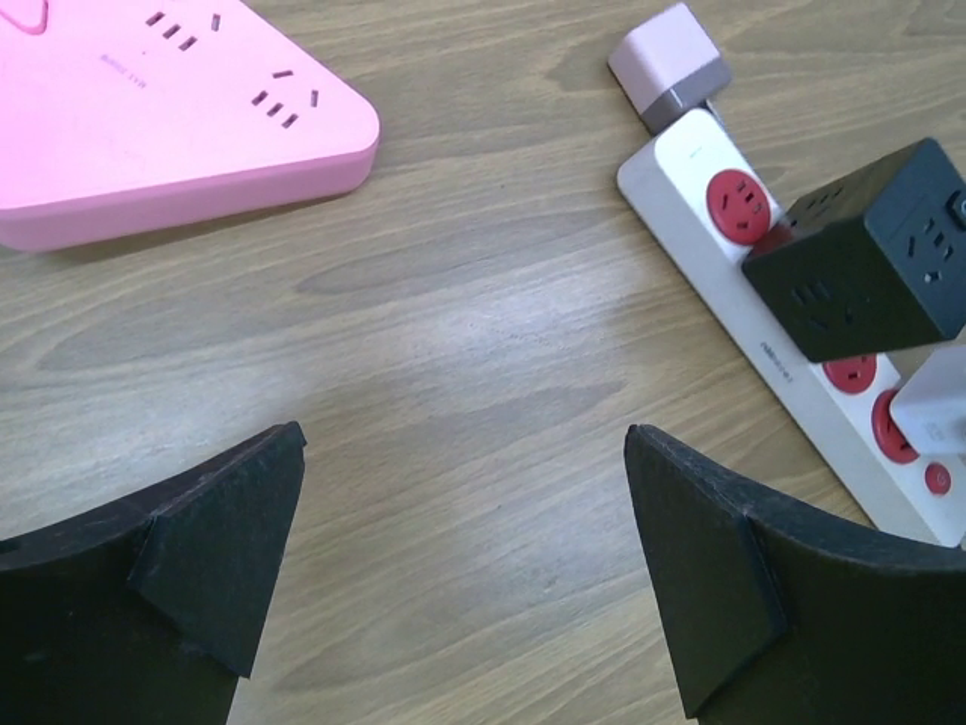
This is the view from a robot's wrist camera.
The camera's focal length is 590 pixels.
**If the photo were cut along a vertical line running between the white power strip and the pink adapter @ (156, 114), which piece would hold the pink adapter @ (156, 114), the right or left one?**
left

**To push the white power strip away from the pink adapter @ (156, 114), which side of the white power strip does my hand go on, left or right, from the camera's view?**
left

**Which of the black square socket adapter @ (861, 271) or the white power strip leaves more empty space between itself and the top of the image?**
the white power strip

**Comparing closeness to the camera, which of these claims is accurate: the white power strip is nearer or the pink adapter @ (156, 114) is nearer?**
the pink adapter is nearer

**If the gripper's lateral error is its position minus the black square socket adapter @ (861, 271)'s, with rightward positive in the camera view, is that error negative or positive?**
negative

